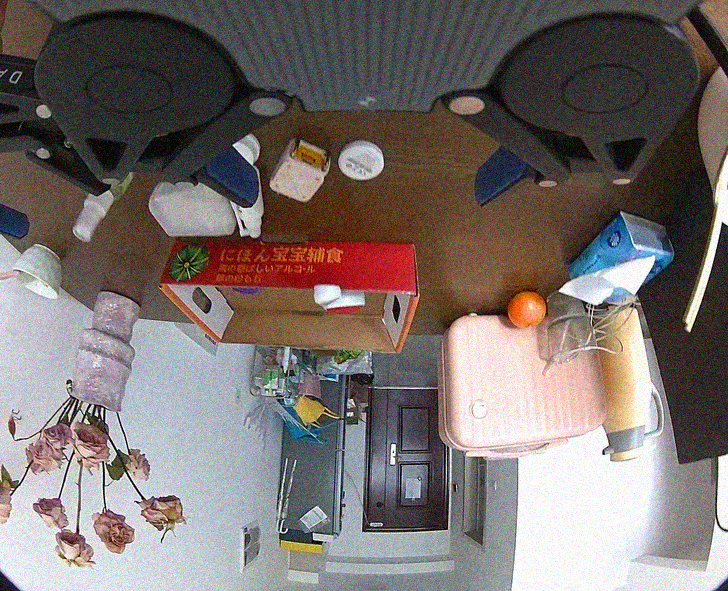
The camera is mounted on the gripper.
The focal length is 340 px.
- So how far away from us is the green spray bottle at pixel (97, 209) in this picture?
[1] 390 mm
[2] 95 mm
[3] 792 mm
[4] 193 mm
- 4
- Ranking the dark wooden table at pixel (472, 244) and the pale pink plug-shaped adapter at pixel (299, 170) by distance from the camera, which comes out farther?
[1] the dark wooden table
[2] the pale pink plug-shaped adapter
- 1
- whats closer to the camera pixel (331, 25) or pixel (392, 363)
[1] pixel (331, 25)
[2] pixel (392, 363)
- 1
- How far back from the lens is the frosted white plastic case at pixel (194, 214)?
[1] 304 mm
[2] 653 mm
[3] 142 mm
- 1
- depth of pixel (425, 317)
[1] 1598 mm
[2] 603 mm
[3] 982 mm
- 2
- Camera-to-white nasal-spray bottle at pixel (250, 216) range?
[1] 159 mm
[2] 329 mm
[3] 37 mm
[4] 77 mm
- 2
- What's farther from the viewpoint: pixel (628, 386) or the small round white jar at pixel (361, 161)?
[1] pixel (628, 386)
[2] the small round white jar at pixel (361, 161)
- 1
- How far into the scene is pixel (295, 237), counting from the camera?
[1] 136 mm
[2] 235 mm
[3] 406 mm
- 3
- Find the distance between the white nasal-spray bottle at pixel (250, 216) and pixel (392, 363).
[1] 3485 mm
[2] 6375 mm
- 1
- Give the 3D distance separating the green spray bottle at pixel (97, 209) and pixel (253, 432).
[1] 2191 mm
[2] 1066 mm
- 1
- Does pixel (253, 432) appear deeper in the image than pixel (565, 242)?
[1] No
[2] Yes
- 2
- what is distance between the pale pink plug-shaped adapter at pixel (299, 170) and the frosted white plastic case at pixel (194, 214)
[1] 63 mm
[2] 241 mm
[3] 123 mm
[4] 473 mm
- 3
